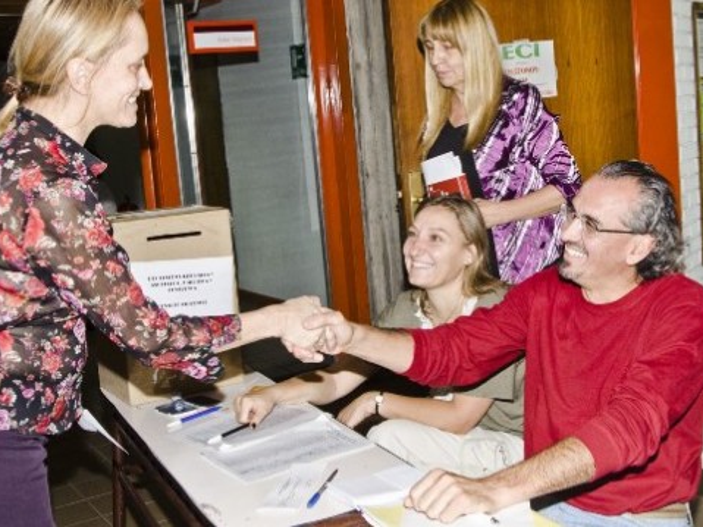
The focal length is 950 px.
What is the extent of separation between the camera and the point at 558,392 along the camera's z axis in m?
2.16

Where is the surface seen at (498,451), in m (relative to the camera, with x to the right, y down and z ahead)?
(0.40, 0.51, 2.58)

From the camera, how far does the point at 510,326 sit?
238 cm

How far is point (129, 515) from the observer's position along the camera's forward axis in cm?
387

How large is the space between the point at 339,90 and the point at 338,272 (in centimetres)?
106

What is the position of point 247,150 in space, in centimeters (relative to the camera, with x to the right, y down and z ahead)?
(-78, -85, 711)

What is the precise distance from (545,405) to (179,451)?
852 mm

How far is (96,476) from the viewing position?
14.7ft

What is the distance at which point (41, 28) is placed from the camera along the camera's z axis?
1799 millimetres

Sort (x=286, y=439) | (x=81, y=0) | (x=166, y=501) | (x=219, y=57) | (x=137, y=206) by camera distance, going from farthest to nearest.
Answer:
1. (x=137, y=206)
2. (x=219, y=57)
3. (x=166, y=501)
4. (x=286, y=439)
5. (x=81, y=0)

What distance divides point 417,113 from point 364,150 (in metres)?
0.69

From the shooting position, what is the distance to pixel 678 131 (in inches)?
193

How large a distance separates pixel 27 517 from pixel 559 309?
4.04ft

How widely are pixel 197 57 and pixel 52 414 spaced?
5.15 m

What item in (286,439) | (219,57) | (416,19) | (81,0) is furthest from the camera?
(219,57)

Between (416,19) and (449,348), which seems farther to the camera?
(416,19)

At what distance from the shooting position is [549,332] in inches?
86.9

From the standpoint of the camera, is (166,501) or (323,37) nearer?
(166,501)

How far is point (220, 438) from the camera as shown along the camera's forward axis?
2.23 meters

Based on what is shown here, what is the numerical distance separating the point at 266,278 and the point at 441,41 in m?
4.04

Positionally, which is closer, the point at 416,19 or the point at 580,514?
the point at 580,514

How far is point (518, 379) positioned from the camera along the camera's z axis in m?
2.55

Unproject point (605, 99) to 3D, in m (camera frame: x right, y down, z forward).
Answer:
(1.29, -0.83, 4.82)
